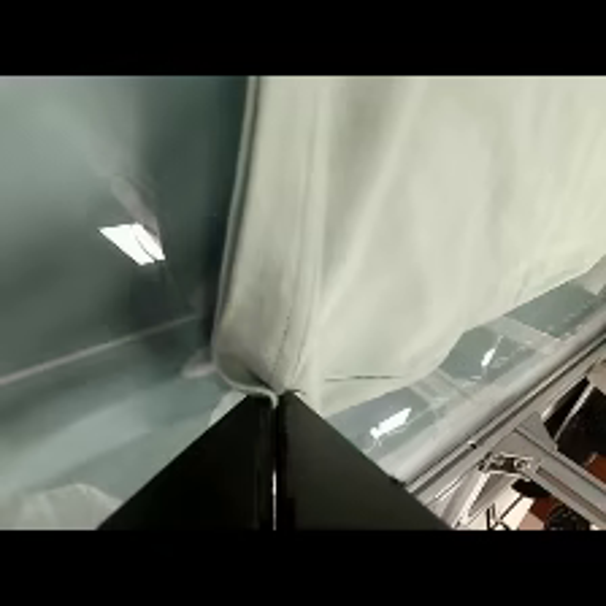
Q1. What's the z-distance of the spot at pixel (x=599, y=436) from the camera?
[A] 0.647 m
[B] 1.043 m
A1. A

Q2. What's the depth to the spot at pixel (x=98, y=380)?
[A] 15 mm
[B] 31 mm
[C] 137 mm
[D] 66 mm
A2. C

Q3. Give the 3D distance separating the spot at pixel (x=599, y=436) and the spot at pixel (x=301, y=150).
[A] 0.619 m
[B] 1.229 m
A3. A

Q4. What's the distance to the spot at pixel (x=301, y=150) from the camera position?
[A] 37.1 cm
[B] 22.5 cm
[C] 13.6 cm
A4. C

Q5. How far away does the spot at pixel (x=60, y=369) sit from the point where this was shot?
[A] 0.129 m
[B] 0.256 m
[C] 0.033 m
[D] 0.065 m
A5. A

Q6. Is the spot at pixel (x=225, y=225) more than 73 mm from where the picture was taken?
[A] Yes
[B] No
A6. A

